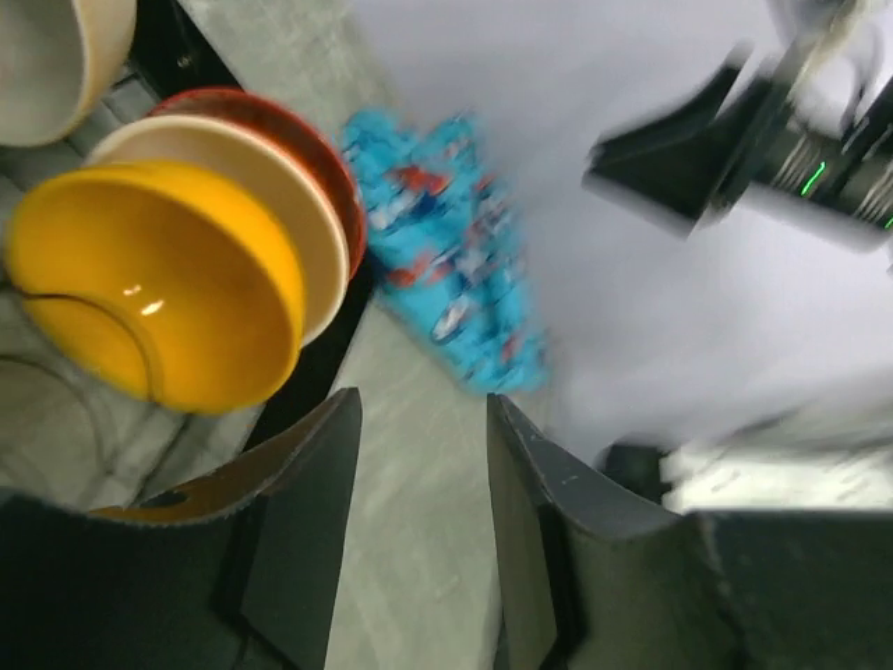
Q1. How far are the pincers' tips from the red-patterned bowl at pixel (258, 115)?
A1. Approximately 6.2 in.

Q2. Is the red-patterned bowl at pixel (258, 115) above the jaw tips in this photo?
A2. Yes.

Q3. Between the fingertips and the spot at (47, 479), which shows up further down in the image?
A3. The spot at (47, 479).

